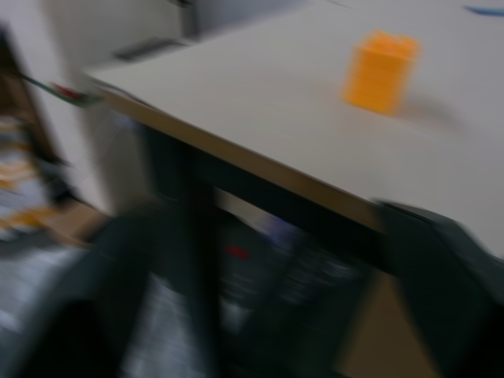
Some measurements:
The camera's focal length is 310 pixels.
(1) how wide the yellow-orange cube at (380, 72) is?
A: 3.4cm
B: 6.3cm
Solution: A
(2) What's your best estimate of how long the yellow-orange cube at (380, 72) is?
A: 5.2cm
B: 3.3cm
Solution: A
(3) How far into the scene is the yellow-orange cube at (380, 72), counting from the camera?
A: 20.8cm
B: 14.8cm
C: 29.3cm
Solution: A
